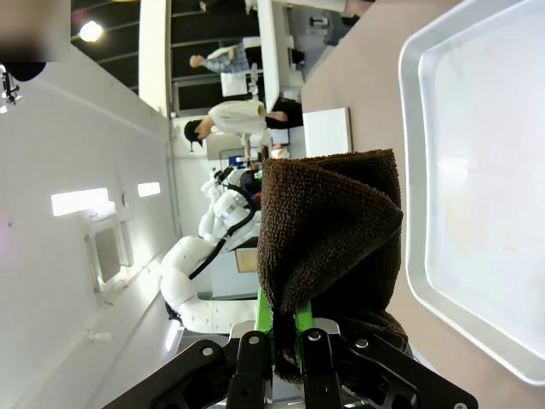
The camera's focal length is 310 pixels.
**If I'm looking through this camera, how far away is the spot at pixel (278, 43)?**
176 centimeters

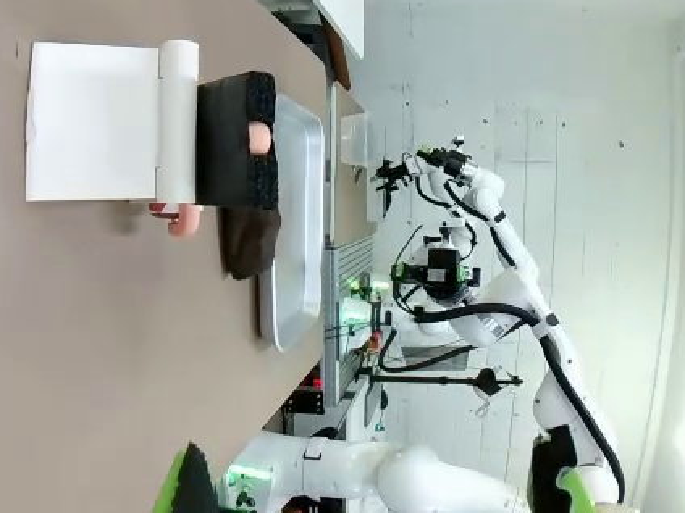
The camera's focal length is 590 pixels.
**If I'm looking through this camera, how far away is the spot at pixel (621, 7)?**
320 centimeters

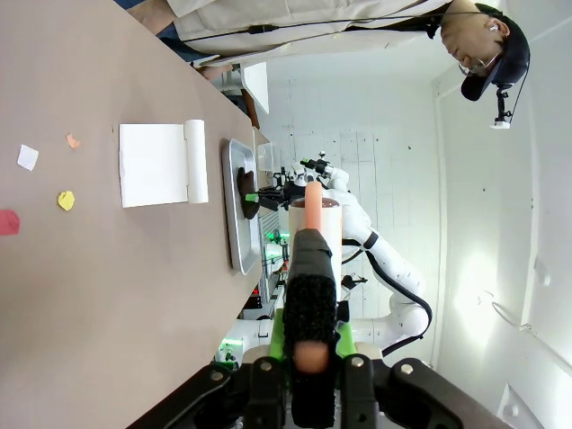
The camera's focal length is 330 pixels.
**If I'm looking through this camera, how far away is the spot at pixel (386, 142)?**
376 centimeters

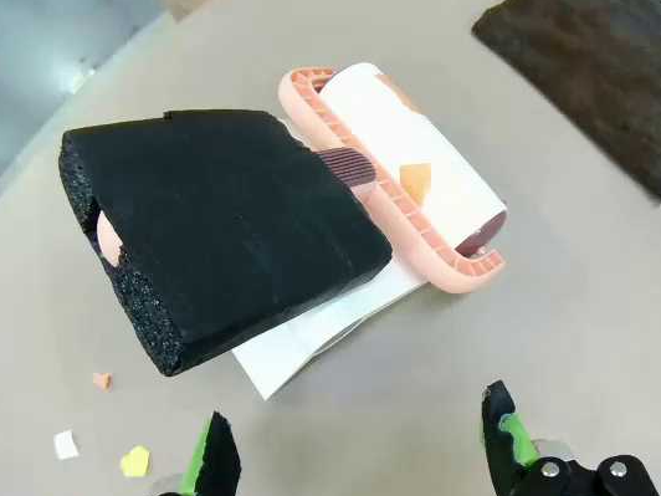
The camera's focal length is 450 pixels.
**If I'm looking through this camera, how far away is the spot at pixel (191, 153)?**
13 centimeters

